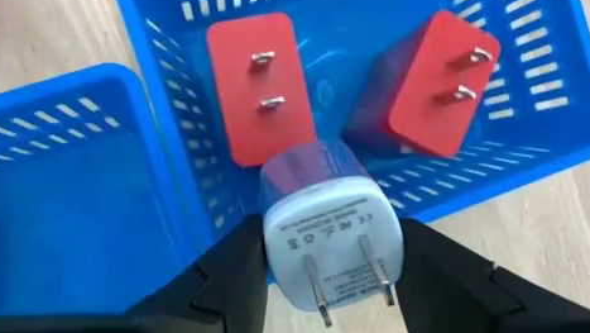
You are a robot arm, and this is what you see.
What's the distance from my viewpoint to the surface at (111, 89)?
Options: 23.8 cm | 12.4 cm

12.4 cm

How much distance separates the camera from the surface at (540, 43)?
Options: 26.9 cm | 15.8 cm

15.8 cm

the surface at (183, 47) further than 8 cm from cam
Options: Yes | No

Yes

Is the surface at (58, 25) at less than 8 cm from the camera?
Options: Yes | No

No

Estimate the camera's range to the surface at (33, 158).
Options: 16.6 cm | 8.7 cm

16.6 cm

Tell me the distance from the viewpoint to the surface at (348, 62).
Options: 185.7 cm | 86.6 cm | 18.8 cm | 40.4 cm

18.8 cm

Estimate depth: the surface at (564, 262).
Options: 20.8 cm | 31.0 cm

20.8 cm

